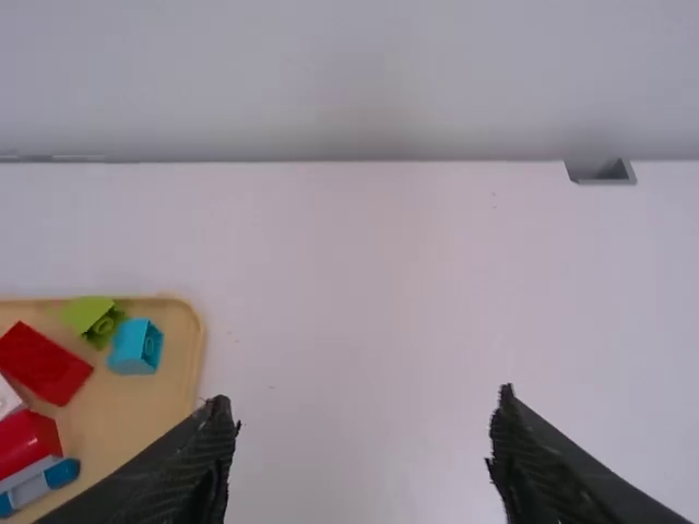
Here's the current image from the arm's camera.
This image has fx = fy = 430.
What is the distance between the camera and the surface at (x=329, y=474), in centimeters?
Looks like 28.4 centimeters.
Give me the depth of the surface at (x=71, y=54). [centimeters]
About 34.5 centimeters.
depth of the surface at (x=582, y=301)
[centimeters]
It's 34.9 centimeters away.
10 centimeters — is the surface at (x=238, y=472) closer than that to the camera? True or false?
false
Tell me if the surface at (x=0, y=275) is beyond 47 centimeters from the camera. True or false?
false
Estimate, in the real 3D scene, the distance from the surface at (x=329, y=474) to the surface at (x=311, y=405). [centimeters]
It's about 4.7 centimeters.
